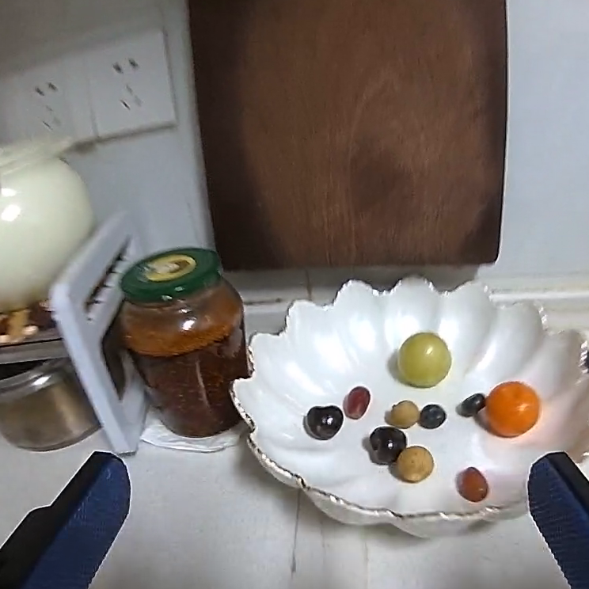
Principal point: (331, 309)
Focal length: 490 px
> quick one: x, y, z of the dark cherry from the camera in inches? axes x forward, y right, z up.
(14.8, -0.1, -3.2)
